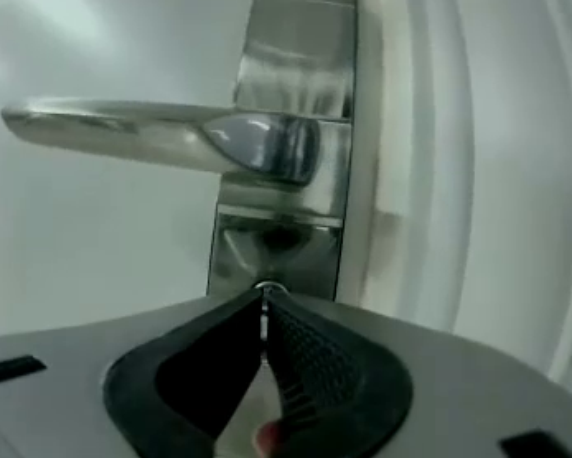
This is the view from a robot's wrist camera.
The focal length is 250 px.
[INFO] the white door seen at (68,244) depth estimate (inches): 5.5
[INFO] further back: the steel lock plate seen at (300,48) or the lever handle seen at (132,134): steel lock plate
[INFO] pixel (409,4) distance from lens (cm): 9.6
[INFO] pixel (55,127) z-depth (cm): 6.5
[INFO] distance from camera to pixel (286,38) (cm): 11.9
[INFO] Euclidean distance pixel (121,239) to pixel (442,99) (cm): 19.3
